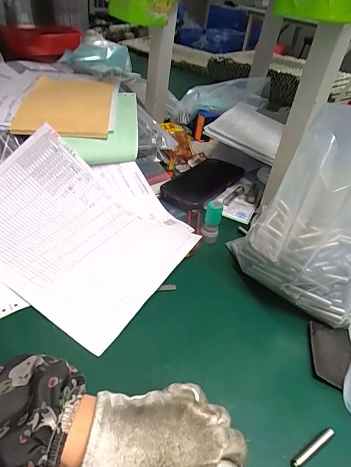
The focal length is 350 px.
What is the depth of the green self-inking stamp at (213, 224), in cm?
47.3
